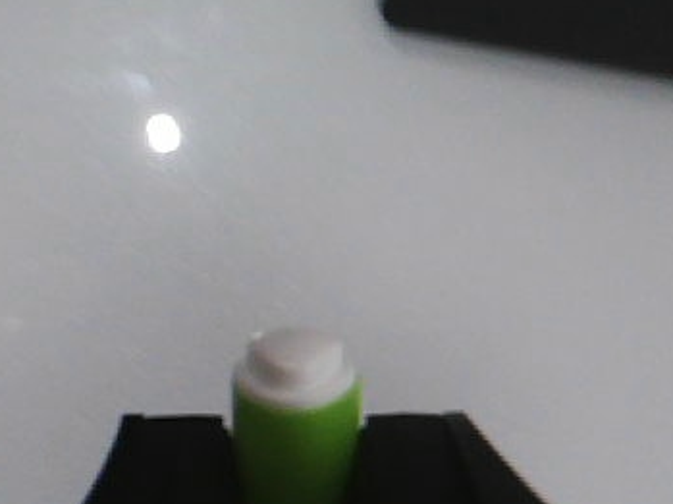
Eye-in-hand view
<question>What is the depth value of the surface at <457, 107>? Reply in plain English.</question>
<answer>The surface at <457, 107> sits about 32.8 centimeters away.</answer>
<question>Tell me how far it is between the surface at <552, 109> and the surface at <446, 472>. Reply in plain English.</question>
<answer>My estimate is 24.3 centimeters.</answer>
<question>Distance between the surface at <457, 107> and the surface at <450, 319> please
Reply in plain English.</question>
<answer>I'd say 7.6 centimeters.</answer>
